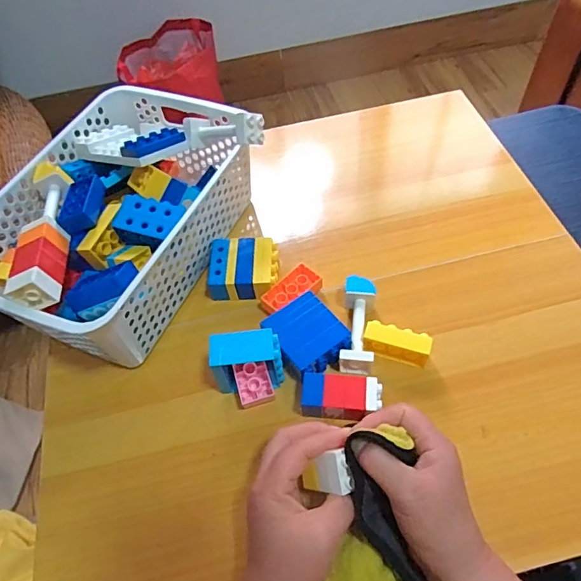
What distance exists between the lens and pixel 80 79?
5.296ft

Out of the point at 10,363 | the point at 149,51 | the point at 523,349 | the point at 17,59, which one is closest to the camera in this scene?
the point at 523,349

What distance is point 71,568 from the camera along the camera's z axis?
397mm

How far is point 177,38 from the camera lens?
4.550 ft

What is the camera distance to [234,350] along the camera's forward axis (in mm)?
430

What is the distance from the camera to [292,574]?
0.33 metres

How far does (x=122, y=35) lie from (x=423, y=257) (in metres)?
1.52

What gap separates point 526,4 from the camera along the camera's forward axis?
1.58m

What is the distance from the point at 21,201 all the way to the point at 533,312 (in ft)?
1.84

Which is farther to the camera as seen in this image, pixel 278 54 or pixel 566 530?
pixel 278 54

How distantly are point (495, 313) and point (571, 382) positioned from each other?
0.310 ft

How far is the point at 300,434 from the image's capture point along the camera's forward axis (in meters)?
0.39

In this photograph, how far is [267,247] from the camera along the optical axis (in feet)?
1.76

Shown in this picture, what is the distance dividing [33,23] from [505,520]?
1743 mm

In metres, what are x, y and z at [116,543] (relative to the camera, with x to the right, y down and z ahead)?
(-0.148, 0.215, 0.408)

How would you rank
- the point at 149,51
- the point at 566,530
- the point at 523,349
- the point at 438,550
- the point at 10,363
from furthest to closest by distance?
the point at 149,51, the point at 10,363, the point at 523,349, the point at 566,530, the point at 438,550

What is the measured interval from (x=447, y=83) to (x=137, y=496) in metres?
1.62

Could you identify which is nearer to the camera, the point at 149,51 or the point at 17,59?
the point at 149,51

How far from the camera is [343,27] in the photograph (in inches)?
63.34

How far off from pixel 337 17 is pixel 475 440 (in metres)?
1.56

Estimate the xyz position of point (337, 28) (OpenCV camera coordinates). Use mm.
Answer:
(157, -881, 1616)

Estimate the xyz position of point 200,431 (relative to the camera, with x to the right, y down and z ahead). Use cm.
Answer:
(-8.5, 13.4, 45.7)

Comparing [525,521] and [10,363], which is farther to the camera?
[10,363]
